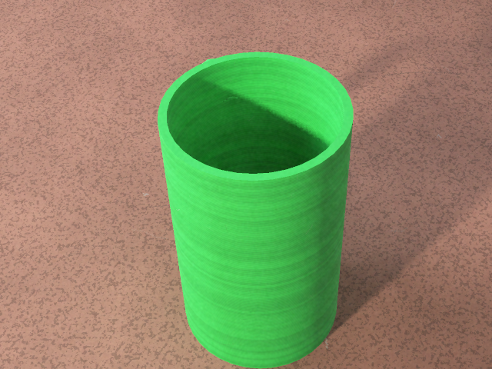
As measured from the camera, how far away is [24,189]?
39.4cm

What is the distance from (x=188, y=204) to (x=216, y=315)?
58 mm

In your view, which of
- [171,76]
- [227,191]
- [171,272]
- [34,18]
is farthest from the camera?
[34,18]

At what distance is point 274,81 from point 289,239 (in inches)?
2.48

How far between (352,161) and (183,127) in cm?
13.7

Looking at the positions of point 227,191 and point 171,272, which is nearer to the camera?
point 227,191

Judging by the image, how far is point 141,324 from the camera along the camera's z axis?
0.336 meters

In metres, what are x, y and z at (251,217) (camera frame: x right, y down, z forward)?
(0.002, 0.011, 0.254)

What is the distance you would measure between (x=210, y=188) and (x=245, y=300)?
5.7cm

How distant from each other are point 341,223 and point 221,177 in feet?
0.206

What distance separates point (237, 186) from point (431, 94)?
0.224 meters

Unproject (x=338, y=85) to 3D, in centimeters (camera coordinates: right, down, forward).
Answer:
(3.2, -3.4, 27.2)

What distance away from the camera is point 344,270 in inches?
13.88

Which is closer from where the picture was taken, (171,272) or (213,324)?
(213,324)

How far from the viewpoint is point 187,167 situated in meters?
0.249

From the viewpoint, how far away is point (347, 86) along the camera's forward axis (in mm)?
442

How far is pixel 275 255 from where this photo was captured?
0.268 meters

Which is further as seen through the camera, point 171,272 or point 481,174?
point 481,174

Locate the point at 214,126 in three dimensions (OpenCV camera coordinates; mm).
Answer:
(-12, -22, 302)

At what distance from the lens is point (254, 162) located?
323mm

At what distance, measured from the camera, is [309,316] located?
11.95 inches

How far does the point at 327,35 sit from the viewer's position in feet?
1.563

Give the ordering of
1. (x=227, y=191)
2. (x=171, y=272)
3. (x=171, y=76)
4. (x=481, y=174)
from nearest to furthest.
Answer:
(x=227, y=191), (x=171, y=272), (x=481, y=174), (x=171, y=76)
